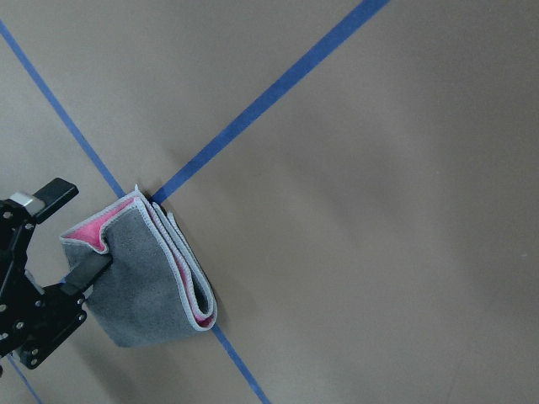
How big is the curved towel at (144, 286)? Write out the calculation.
Actual size ≈ 13.2 cm
Edges: (103, 209), (172, 338)
Size in the image = sqrt((172 - 103)^2 + (338 - 209)^2) = 146 px
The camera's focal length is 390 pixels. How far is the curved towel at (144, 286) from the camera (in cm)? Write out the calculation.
Distance = focal length * actual size / size in the image = 390 * 13.2 / 146 = 35.3 cm
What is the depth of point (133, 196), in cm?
32.8
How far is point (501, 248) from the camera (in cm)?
22.6
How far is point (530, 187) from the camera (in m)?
0.210
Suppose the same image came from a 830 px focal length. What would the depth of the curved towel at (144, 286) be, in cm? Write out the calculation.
Distance = focal length * actual size / size in the image = 830 * 13.2 / 146 = 75.0 cm
